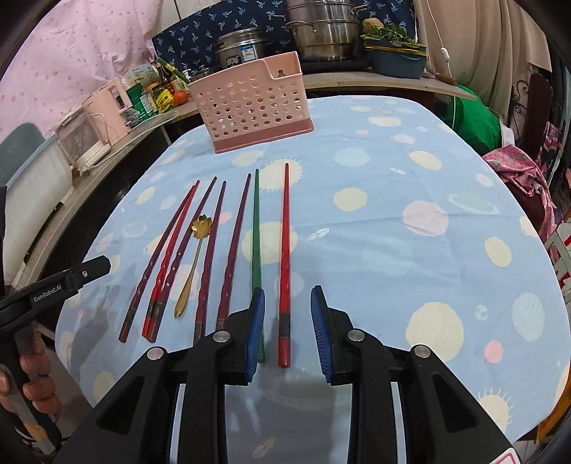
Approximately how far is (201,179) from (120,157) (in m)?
0.344

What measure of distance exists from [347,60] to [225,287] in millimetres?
852

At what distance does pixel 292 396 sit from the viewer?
116mm

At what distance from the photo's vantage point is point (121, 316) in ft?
0.590

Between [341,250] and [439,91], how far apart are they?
68.0 cm

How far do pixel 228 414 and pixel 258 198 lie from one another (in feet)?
0.705

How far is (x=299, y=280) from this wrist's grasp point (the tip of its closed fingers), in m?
0.043

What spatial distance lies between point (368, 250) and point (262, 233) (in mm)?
100

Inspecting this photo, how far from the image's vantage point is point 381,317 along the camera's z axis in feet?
0.449

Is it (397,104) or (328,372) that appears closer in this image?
(328,372)

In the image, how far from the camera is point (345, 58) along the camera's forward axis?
59.5 cm

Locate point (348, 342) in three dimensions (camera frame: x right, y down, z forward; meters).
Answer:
(0.023, 0.038, 0.073)

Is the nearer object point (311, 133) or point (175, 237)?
point (175, 237)

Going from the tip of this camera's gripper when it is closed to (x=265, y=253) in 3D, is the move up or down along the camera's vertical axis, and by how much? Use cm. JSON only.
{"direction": "up", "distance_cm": 2.5}

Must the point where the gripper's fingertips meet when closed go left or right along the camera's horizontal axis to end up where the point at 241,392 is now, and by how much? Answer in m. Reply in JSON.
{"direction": "left", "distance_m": 0.032}

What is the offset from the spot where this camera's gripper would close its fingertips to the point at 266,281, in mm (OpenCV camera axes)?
(-18, -3, 48)

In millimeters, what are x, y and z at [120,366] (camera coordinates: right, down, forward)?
(-161, 123, 142)

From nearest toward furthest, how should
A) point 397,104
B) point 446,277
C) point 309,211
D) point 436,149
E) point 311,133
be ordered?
point 446,277
point 309,211
point 436,149
point 311,133
point 397,104

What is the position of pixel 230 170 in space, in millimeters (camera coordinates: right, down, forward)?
(-85, -104, 311)

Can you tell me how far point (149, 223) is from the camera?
275 millimetres

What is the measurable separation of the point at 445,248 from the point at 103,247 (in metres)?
0.458

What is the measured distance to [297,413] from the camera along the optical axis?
107 millimetres

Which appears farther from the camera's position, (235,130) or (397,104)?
(397,104)

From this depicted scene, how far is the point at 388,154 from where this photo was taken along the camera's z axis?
25.5cm

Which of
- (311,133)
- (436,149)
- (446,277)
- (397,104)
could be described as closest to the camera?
(446,277)

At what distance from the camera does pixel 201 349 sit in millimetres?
68

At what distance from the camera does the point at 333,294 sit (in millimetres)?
157
